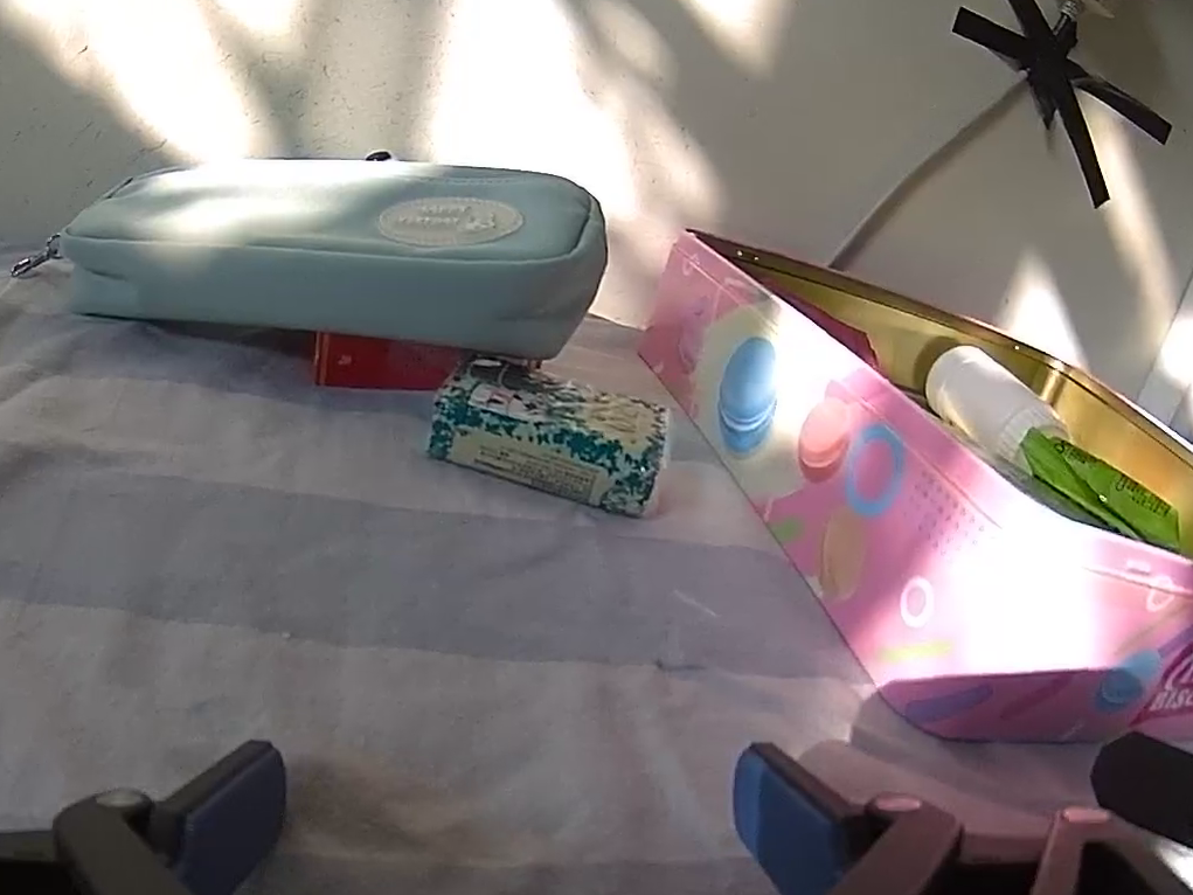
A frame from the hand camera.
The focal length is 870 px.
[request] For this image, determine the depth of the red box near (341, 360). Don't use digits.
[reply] Three hundred twelve millimetres
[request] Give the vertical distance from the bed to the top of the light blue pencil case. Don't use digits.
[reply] Seventy-four millimetres
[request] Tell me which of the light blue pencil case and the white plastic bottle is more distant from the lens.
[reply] The white plastic bottle
